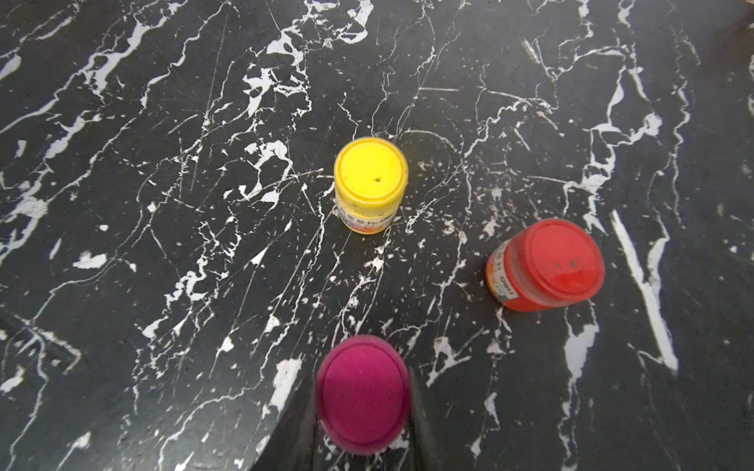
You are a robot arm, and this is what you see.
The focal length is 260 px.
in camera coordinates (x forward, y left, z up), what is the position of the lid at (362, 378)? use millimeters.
[87, 1, -43]

